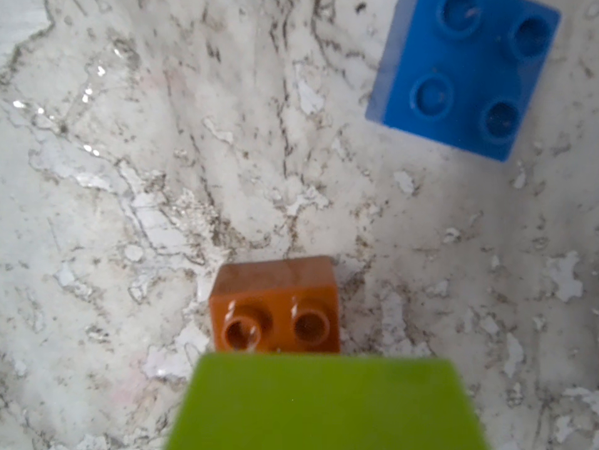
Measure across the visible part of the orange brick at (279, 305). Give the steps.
True size ≈ 3.1 cm
Edges: (210, 307), (338, 304)
Size in the image = √((338 - 210)² + (307 - 304)²) = 128 px
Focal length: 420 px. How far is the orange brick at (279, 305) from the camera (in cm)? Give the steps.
Depth = focal length · true size / size in the image = 420 · 3.1 / 128 = 10.2 cm
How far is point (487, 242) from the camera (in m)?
0.123
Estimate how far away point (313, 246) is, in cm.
11.9
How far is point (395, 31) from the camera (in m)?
0.099
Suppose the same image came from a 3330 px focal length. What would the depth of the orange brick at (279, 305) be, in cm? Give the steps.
Depth = focal length · true size / size in the image = 3330 · 3.1 / 128 = 80.6 cm
